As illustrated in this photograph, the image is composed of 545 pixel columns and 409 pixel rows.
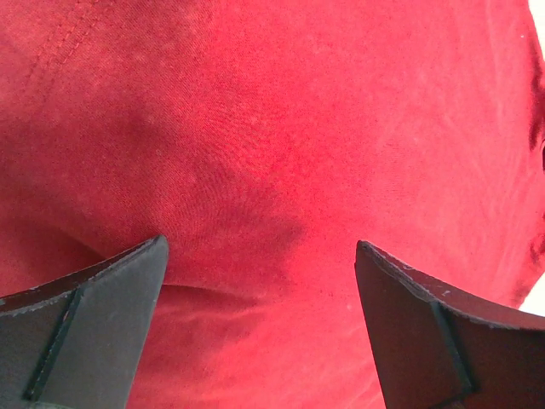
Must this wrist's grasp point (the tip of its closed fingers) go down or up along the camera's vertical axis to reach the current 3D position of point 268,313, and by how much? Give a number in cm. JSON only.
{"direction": "down", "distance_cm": 4.7}

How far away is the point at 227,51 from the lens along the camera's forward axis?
0.463ft

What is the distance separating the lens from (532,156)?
37.5 cm

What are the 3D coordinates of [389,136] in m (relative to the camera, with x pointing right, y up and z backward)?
(0.079, 0.047, -0.221)

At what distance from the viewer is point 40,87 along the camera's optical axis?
109mm

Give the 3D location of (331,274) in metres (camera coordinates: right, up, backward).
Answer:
(0.041, -0.047, -0.229)

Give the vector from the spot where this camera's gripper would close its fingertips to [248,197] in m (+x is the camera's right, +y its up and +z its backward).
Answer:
(-0.006, 0.022, -0.020)

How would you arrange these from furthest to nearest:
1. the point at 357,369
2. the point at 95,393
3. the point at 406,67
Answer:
1. the point at 357,369
2. the point at 406,67
3. the point at 95,393

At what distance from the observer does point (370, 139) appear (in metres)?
0.211

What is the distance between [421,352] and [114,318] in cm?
8.9

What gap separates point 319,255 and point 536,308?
619 millimetres

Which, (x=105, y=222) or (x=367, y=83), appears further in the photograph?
(x=367, y=83)

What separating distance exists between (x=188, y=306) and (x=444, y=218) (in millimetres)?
242

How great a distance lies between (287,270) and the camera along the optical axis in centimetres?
20.1

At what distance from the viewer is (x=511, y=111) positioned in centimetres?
31.1

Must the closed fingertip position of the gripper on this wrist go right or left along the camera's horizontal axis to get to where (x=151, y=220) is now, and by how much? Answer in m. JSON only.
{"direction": "left", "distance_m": 0.046}

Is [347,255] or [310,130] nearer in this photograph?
[310,130]

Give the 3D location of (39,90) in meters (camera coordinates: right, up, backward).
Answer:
(-0.077, 0.038, -0.109)

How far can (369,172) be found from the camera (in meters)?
0.220

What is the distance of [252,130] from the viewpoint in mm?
160

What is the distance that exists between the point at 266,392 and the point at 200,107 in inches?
7.60

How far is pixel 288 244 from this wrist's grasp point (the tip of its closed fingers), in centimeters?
4.9

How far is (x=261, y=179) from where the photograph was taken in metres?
0.171

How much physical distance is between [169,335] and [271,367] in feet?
0.281

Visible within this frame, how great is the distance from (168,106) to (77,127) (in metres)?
0.034

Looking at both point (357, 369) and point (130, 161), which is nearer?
point (130, 161)

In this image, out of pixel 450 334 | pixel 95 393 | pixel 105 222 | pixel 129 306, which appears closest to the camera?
pixel 450 334
